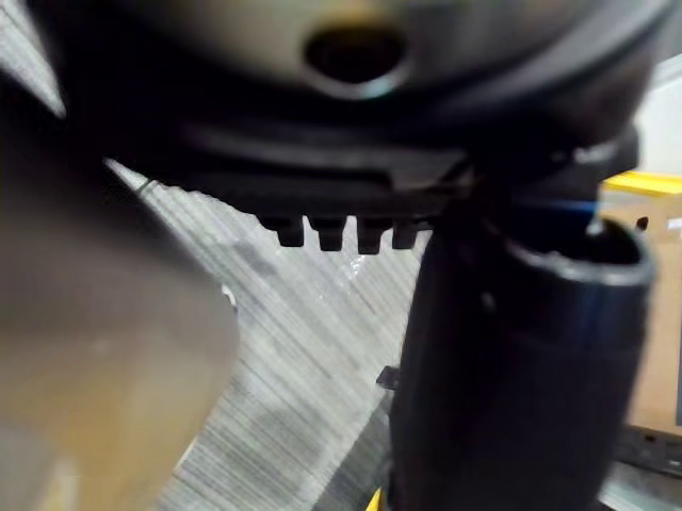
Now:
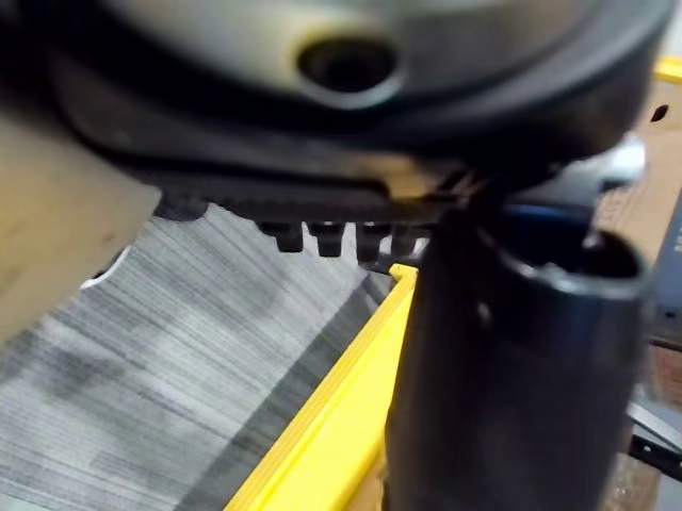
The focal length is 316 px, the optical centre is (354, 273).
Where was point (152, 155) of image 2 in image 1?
on the gripper
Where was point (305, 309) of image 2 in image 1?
[324, 440]
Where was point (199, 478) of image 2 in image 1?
out of view
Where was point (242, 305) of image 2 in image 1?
[261, 441]
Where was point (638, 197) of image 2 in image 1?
hidden
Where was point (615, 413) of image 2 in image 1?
on the gripper
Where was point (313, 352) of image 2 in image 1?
[333, 492]
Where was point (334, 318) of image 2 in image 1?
[353, 449]
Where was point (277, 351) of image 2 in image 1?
[295, 494]
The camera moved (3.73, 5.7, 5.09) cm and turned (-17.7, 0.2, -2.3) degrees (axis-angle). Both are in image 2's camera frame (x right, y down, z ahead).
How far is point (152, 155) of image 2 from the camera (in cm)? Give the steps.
In image 1: it moves with the camera, so can't triangulate
Depth by eye ≈ 4.9 cm
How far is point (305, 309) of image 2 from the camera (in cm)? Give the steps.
In image 1: (324, 440)
Lens distortion: small
With the camera's turn undone = (324, 440) rotated by (17.7, -0.2, 2.3) degrees = (322, 328)
Disparity in y = 328 - 309 = 19 px
Pixels from centre = 328 - 273 = 55 px
Depth = (focal length · move down - pixels from centre · move ahead) / disparity = (316 · 5.7 - 55 · 5.09) / 19 = (1801.2 - 279.95) / 19 = 1521.25 / 19 = 80.1 cm
